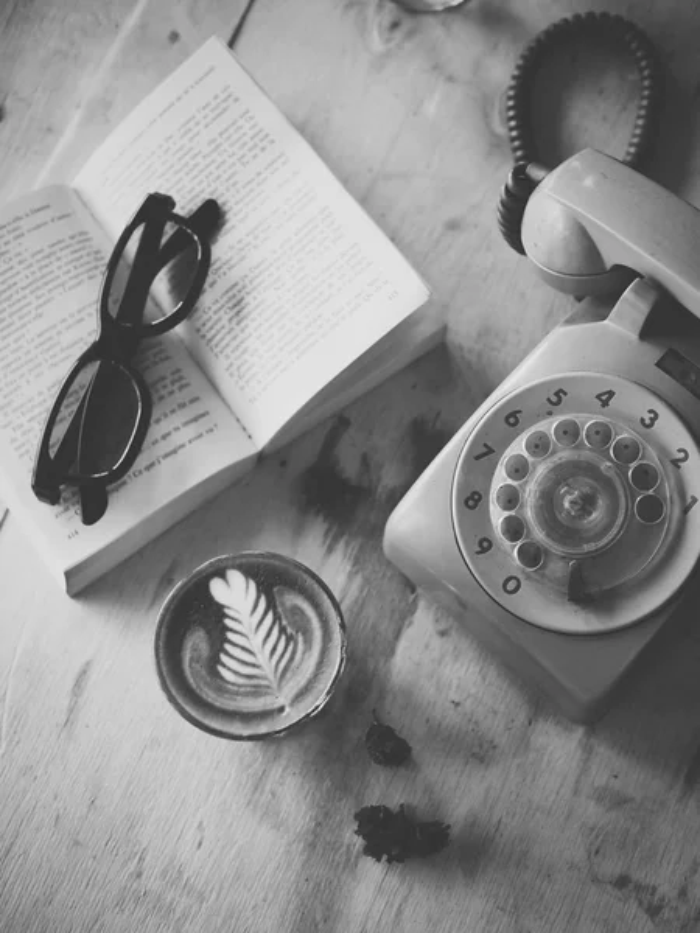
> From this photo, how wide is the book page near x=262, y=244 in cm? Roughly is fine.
10 cm
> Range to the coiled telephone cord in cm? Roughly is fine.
74 cm
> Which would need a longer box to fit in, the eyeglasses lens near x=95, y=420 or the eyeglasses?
the eyeglasses
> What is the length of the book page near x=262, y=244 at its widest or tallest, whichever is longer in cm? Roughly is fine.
16 cm
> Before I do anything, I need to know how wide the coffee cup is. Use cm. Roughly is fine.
8 cm
